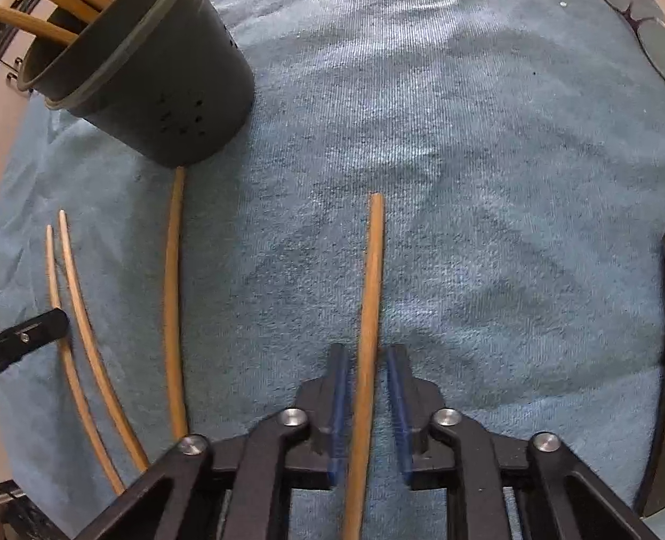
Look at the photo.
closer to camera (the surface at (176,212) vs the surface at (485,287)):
The surface at (485,287)
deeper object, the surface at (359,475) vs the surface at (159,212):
The surface at (159,212)
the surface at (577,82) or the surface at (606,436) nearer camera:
The surface at (606,436)
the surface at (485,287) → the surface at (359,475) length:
9.3 cm
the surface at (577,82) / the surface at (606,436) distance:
18.3 cm
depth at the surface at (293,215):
13.9 cm
